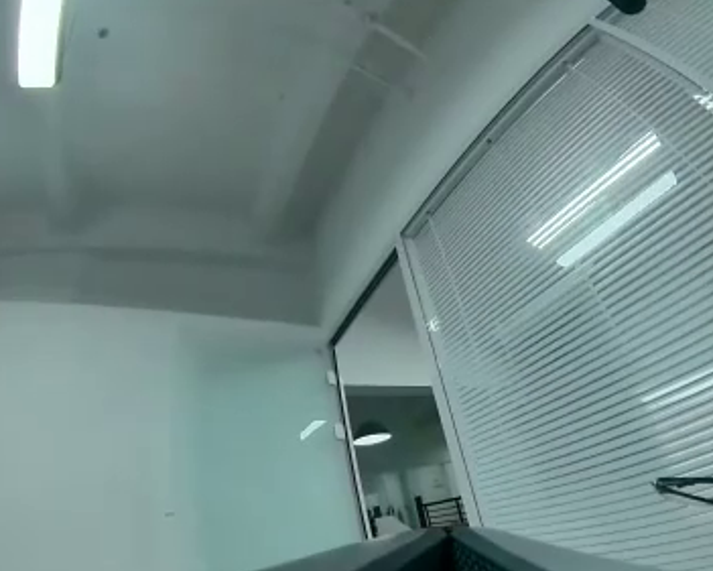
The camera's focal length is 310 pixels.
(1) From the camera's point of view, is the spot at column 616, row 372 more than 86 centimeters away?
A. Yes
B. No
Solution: B. No
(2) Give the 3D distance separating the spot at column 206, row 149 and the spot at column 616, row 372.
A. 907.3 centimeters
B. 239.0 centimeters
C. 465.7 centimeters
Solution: B. 239.0 centimeters
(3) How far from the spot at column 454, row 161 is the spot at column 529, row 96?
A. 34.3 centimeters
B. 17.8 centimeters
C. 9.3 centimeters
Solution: A. 34.3 centimeters
